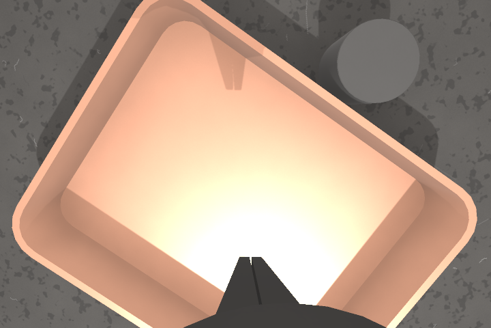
gripper proximity winner the cylinder vs the bin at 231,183: the bin
gripper proximity winner the spot at 331,220 vs the spot at 485,55: the spot at 331,220
